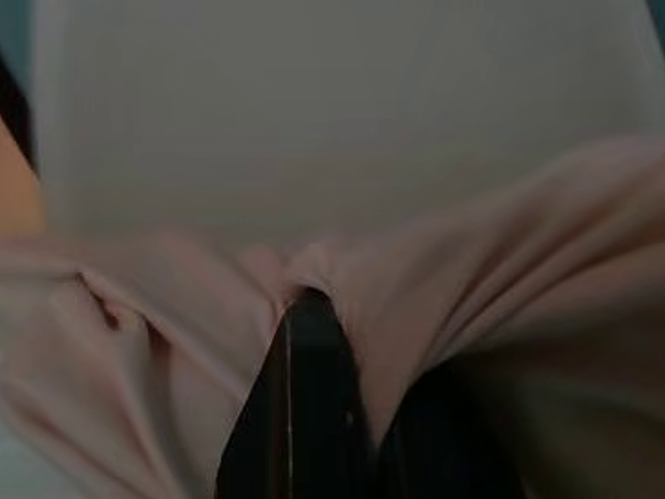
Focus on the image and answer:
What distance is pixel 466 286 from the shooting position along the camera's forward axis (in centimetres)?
8.4

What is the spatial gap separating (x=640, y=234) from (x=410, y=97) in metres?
0.30

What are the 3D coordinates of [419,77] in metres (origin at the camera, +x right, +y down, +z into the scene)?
(0.044, -0.087, 0.373)

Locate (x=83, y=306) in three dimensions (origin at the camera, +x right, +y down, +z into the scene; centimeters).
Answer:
(-4.3, 1.0, 12.5)

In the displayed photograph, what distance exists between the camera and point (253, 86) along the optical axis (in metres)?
0.37

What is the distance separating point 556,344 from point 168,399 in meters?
0.06

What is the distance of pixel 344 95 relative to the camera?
0.37m

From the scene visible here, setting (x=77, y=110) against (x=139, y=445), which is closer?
(x=139, y=445)

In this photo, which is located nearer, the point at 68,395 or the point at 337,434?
the point at 337,434

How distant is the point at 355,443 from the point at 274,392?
10 mm

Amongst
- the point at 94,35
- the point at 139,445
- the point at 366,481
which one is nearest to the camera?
the point at 366,481

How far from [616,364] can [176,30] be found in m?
0.31

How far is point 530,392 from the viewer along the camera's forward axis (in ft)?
0.28

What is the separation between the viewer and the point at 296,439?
2.93 inches

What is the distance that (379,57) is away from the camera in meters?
0.37

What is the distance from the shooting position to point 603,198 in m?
0.09

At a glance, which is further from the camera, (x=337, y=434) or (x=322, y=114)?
(x=322, y=114)

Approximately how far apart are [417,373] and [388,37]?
0.31m

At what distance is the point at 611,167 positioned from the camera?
9.3 centimetres

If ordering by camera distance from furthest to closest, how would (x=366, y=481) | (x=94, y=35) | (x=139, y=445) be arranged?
(x=94, y=35)
(x=139, y=445)
(x=366, y=481)

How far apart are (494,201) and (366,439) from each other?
0.03m

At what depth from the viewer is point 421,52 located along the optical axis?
1.202 feet

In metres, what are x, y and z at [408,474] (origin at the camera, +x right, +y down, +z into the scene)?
(0.007, 0.021, 0.072)
